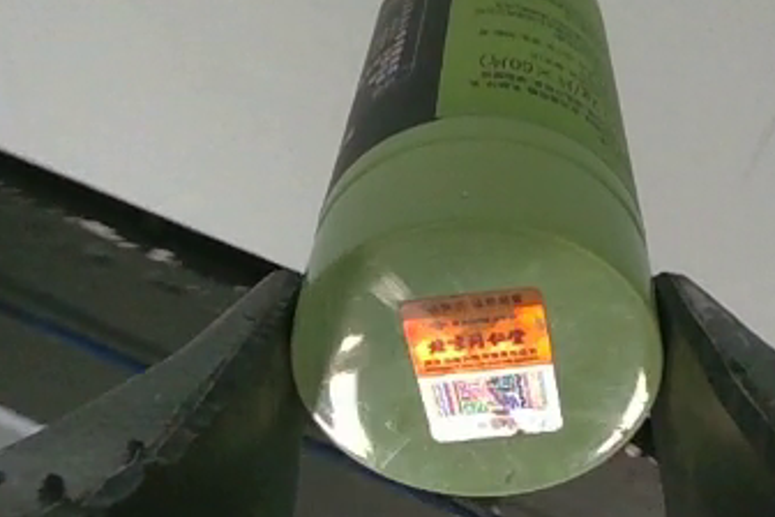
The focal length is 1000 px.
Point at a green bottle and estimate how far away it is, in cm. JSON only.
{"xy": [473, 319], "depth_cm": 12.3}
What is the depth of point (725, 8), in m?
0.255
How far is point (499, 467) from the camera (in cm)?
13.3
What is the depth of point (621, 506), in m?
0.074
